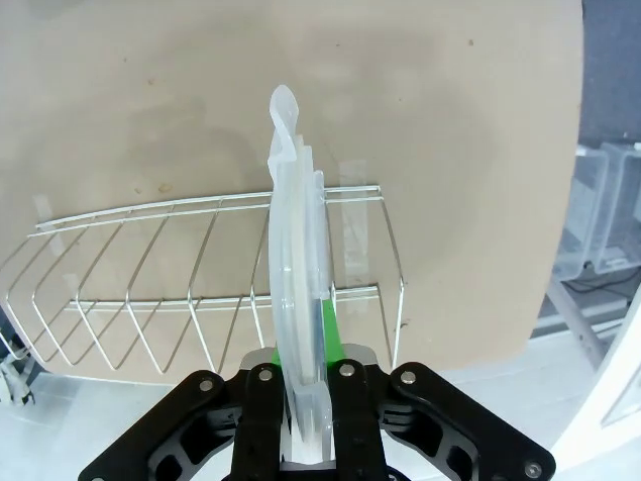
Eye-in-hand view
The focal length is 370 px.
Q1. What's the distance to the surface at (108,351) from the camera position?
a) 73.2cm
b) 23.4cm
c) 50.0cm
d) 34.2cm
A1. d

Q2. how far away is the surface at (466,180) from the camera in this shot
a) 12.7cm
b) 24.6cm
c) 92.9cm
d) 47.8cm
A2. b

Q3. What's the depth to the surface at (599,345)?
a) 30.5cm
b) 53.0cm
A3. b

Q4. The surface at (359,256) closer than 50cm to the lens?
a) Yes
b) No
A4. a

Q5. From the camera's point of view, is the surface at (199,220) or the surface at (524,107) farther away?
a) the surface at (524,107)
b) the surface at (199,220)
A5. b

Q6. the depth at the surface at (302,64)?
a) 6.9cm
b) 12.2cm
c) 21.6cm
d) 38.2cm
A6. c

